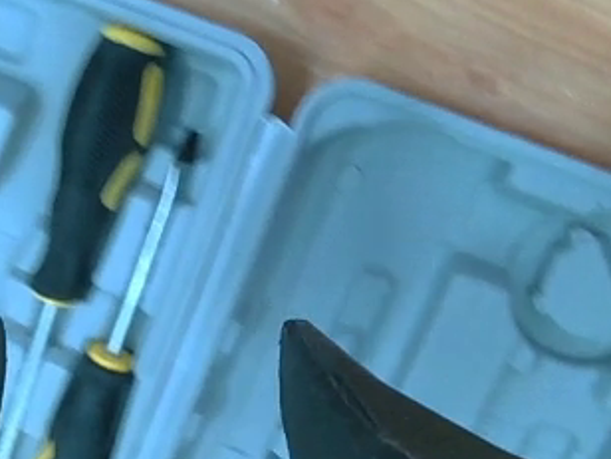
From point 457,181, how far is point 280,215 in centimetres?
5.0

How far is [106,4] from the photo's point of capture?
212 mm

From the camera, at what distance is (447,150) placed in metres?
0.22

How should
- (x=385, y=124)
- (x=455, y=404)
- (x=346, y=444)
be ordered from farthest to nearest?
(x=455, y=404) → (x=385, y=124) → (x=346, y=444)

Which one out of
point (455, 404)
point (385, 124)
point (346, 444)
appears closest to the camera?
point (346, 444)

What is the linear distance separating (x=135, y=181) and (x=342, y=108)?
0.208 ft

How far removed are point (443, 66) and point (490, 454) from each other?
0.510 feet

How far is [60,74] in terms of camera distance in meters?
0.23

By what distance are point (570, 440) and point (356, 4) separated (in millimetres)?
137

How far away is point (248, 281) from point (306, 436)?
0.11m

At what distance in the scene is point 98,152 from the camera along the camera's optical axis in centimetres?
21.1

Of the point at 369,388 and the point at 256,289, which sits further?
the point at 256,289

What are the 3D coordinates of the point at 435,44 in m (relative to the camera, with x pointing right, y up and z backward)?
(0.035, 0.051, -0.225)

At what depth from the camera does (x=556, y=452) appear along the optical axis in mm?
234

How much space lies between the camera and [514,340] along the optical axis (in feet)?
0.75

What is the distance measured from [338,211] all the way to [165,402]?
0.08 m

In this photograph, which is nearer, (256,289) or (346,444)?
(346,444)

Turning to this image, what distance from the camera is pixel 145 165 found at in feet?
0.73

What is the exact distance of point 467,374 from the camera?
0.23 meters

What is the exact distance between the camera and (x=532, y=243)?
0.23 metres

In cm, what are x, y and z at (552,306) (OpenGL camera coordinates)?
(6.7, -2.1, -22.6)

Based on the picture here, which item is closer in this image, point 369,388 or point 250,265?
point 369,388

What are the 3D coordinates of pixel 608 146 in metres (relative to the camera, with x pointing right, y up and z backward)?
(0.082, 0.023, -0.228)
